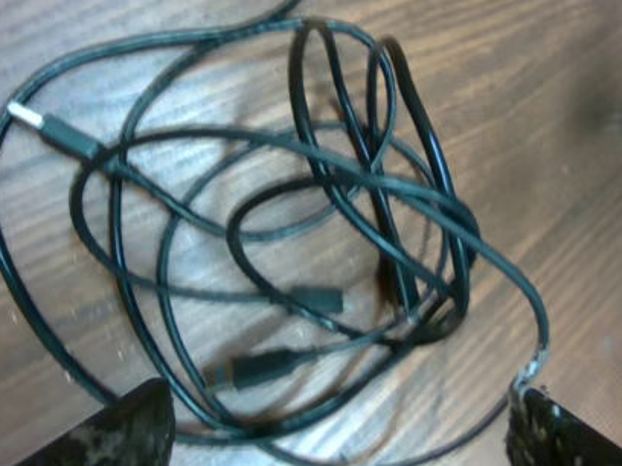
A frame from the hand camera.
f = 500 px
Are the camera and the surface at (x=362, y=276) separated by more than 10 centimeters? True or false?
True.

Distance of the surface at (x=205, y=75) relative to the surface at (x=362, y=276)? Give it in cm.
12.1

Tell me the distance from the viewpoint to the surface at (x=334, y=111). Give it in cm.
24.6

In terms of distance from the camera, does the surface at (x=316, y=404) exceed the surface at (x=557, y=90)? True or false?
False.

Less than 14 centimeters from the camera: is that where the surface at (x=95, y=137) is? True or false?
False.

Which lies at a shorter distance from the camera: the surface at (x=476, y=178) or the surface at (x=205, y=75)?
surface at (x=205, y=75)

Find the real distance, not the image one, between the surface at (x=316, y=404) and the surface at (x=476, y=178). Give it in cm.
15.0

